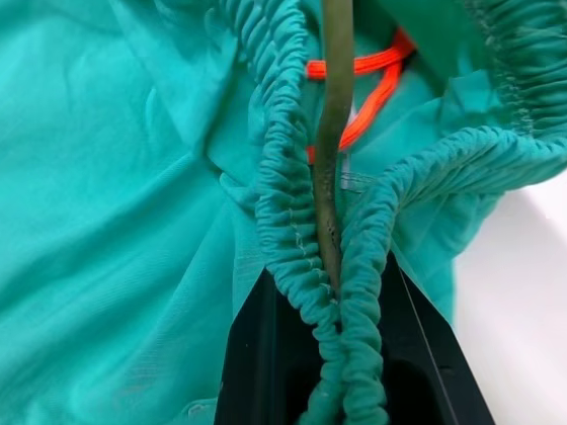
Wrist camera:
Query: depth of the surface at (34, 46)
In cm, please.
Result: 13.2 cm, roughly.
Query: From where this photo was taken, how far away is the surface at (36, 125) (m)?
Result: 0.128 m from the camera.
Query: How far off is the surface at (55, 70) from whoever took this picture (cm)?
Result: I'd say 12.9 cm.
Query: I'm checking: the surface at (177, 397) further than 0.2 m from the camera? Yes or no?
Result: No.
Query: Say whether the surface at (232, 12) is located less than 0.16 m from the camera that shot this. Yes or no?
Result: Yes.
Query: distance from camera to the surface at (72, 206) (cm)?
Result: The depth is 12.2 cm.
